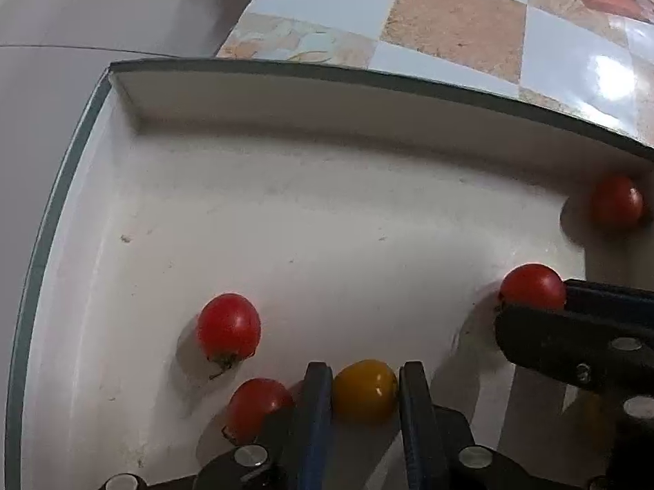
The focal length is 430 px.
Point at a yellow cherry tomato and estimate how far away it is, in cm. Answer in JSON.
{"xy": [365, 390], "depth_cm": 11.4}
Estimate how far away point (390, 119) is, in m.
0.14
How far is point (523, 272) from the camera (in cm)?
12.8
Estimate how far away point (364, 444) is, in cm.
12.5
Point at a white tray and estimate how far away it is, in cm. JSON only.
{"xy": [365, 92], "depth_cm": 12.7}
